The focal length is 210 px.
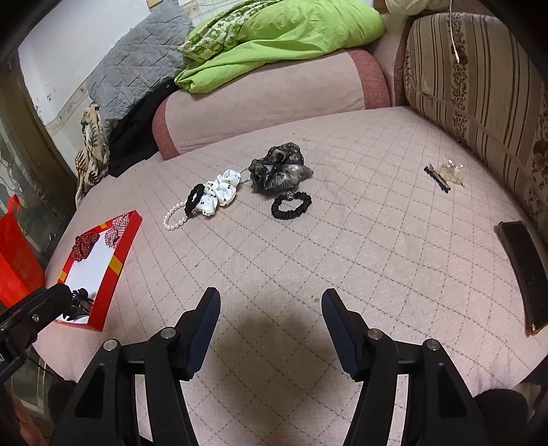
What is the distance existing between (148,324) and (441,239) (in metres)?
0.382

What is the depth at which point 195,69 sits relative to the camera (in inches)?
18.32

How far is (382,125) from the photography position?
0.398m

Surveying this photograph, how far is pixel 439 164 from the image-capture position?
0.269 meters

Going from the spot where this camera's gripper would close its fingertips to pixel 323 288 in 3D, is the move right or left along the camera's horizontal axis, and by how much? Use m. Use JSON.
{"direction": "right", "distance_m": 0.054}

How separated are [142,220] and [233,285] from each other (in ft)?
0.988

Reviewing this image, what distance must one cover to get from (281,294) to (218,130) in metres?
0.561

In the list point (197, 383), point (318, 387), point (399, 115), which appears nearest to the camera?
point (318, 387)

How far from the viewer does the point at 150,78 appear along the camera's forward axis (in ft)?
1.755

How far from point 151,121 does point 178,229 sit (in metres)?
0.559

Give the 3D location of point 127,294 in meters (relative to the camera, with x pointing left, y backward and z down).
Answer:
(0.228, -0.271, 0.093)

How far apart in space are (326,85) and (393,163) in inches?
13.93

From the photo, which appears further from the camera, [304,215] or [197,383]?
[304,215]

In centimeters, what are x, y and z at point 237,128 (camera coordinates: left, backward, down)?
(9.9, -57.7, -32.8)

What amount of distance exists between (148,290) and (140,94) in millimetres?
780

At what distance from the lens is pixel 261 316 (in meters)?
0.204

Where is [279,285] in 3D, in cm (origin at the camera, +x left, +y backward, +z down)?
(-1.0, -22.3, 5.3)

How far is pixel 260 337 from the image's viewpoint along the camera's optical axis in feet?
0.623

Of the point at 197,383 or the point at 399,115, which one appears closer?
the point at 197,383

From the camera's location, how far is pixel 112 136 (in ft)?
2.142

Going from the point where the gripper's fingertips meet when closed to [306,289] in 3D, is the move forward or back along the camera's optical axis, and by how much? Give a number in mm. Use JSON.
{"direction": "forward", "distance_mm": 82}

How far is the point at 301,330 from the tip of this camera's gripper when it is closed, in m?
0.081

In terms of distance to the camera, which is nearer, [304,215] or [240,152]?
[304,215]

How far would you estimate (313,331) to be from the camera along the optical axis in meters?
0.180

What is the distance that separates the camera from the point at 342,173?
1.041 feet

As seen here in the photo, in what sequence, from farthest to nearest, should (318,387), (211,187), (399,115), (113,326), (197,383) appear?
(399,115) → (211,187) → (113,326) → (197,383) → (318,387)

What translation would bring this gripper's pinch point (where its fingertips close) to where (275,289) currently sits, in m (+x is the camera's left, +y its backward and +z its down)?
(-0.005, -0.093, 0.020)
